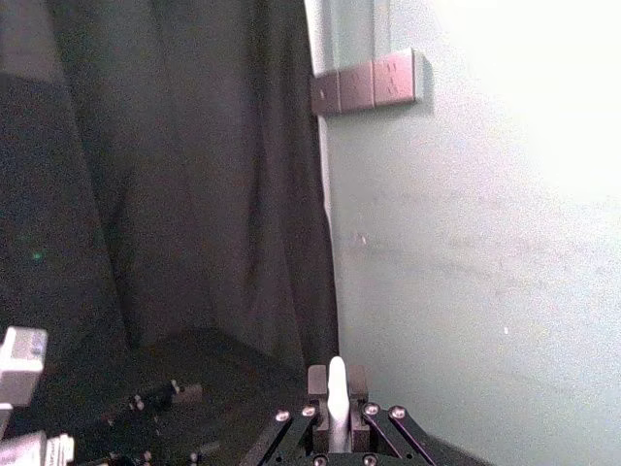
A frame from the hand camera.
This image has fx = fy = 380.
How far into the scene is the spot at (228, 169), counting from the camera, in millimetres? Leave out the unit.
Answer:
862
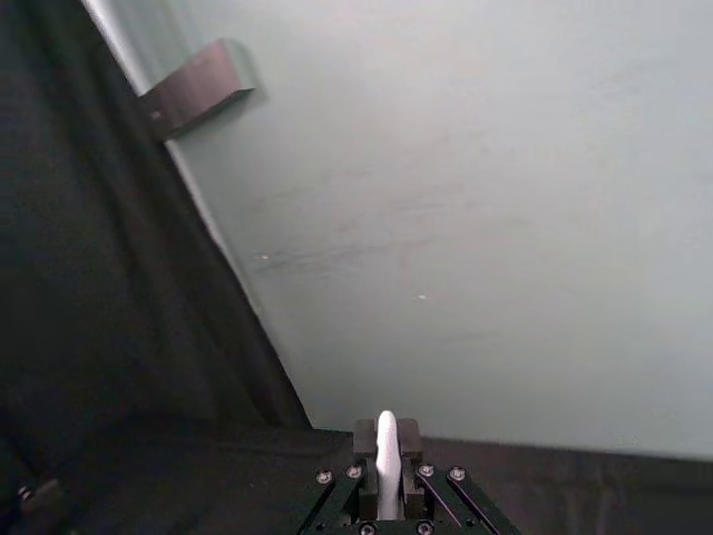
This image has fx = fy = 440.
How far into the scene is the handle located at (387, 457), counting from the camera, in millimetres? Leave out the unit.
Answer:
143
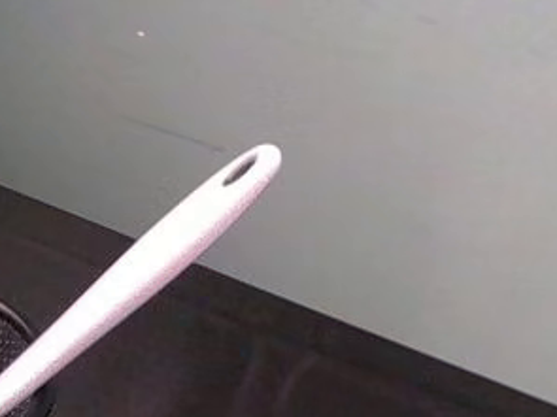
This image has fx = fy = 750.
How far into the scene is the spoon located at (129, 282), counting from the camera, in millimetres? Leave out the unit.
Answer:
148
